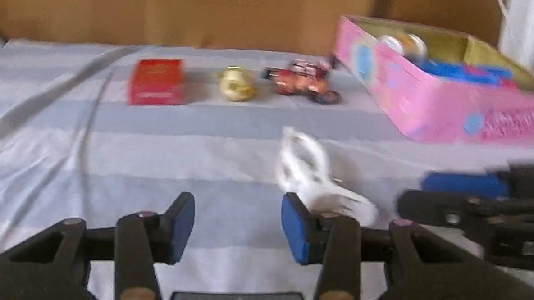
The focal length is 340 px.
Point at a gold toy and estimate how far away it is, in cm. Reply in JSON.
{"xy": [237, 85], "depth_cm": 32.7}
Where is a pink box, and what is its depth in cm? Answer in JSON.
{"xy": [452, 98], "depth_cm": 26.5}
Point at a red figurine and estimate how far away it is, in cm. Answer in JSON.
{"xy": [301, 81], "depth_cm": 35.1}
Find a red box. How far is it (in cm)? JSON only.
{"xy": [156, 81], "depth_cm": 31.8}
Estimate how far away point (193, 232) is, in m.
0.18
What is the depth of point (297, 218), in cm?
11.1
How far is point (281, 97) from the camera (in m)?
0.35
